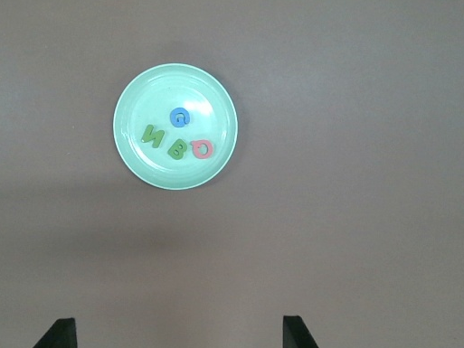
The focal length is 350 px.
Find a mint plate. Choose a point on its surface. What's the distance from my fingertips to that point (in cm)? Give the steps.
Where the fingertips would meet: pixel (179, 323), depth ≈ 16.4 cm
Mint plate: pixel (133, 90), depth ≈ 55.4 cm
Forward = object depth - fingertip depth = 55.4 - 16.4 = 39.0 cm
Right of the fingertips ≈ -9.9 cm
Down from the fingertips ≈ -22.6 cm
Distance = sqrt(forward^2 + right^2 + down^2) = sqrt(39.0^2 + (-9.9)^2 + (-22.6)^2) = 46.1 cm
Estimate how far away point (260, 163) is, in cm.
58.9
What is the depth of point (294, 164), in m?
0.588
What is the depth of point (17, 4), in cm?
54.9
